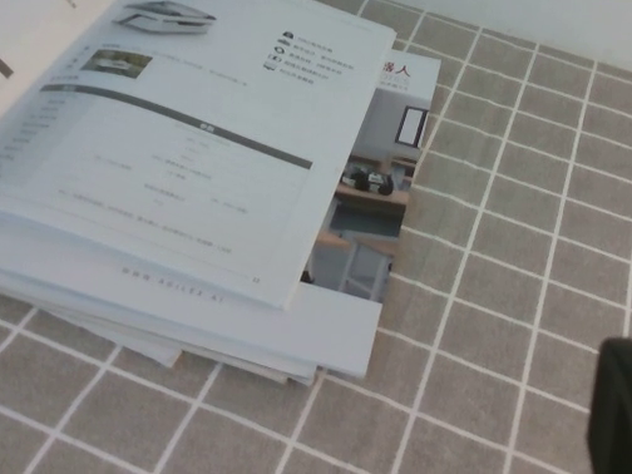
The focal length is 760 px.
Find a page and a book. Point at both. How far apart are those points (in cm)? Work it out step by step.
Page: at (184, 142), depth ≈ 45.9 cm
Book: at (157, 122), depth ≈ 46.6 cm
Difference in the image plane ≈ 2.2 cm
Depth difference = 46.6 - 45.9 = 0.7 cm
Straight-line distance = sqrt(difference in the image plane^2 + depth difference^2) = sqrt(2.2^2 + 0.7^2) = 2.3 cm
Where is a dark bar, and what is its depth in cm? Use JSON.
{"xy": [90, 90], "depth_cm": 47.8}
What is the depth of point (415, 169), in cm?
50.4
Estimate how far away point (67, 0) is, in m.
0.534
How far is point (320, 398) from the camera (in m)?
0.373
